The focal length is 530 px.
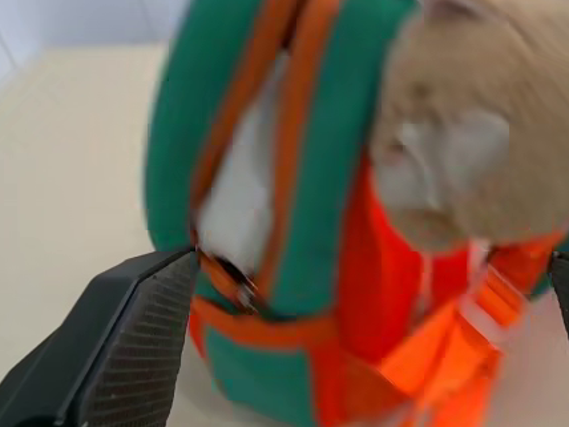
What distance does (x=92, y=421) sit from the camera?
0.06 meters

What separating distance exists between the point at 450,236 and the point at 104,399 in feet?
0.33

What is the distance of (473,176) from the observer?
4.81 inches

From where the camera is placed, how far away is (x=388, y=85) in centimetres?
12.9

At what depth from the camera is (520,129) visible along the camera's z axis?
0.12 meters

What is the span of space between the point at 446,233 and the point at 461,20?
0.05 meters

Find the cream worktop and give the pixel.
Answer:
(35, 202)

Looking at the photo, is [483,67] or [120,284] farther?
[483,67]

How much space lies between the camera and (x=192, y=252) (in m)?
0.10

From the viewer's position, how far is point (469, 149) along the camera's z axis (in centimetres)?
12.0

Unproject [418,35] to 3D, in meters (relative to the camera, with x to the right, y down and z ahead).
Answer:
(0.032, -0.043, 0.124)

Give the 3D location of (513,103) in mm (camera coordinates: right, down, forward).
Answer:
(51, -25, 113)

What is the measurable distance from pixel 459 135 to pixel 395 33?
3.5cm

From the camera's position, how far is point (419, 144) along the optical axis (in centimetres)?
12.5

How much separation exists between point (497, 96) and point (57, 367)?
0.10 m

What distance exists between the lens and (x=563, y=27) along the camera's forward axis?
0.365 ft

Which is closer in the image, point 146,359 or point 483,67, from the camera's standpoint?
point 146,359

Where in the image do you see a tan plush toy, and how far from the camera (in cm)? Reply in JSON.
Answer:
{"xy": [512, 123], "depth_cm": 11.5}
